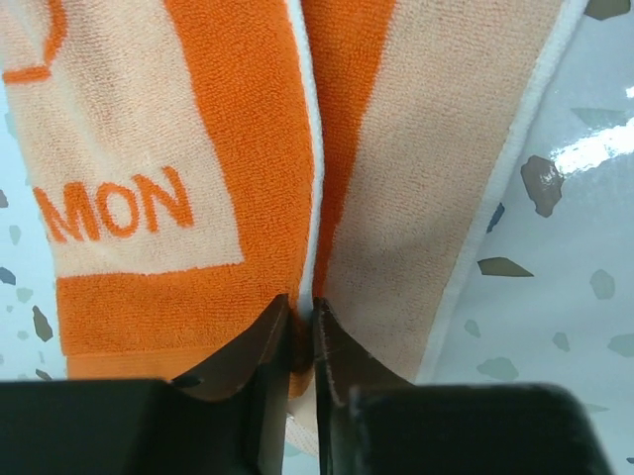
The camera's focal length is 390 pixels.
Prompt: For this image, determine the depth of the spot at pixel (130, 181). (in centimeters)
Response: 16.1 cm

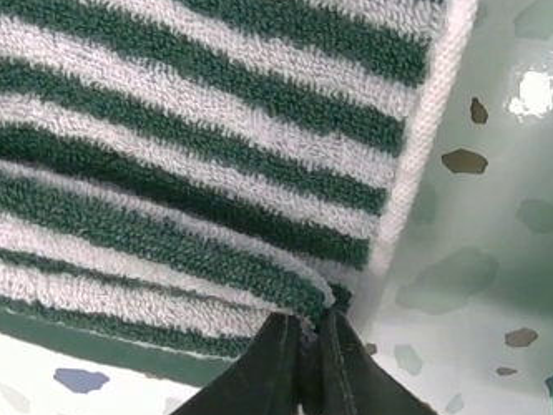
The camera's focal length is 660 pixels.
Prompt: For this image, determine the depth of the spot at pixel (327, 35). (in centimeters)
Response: 13.1 cm

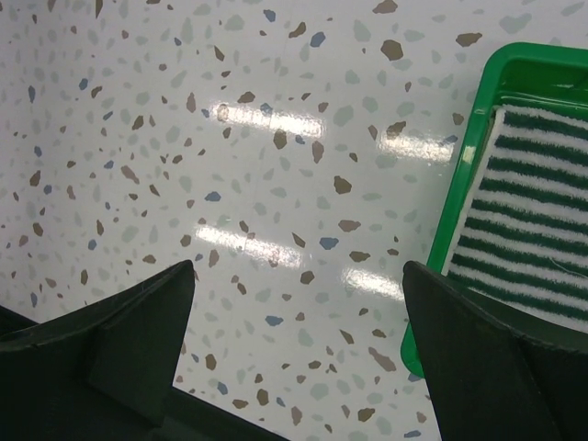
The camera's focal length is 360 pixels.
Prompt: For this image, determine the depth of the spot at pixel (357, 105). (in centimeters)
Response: 33.3 cm

